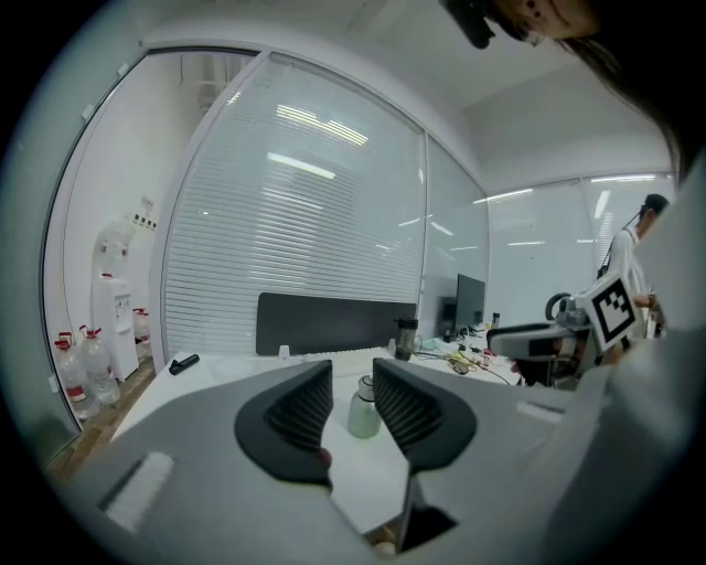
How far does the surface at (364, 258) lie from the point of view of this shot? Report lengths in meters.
0.751 meters

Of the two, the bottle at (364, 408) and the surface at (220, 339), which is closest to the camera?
the bottle at (364, 408)

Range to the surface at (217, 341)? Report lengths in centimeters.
46.7 centimeters

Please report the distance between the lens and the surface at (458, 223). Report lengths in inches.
46.8 inches

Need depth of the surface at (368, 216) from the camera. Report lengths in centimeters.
75.6 centimeters

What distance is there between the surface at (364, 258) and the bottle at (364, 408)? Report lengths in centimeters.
59.2 centimeters

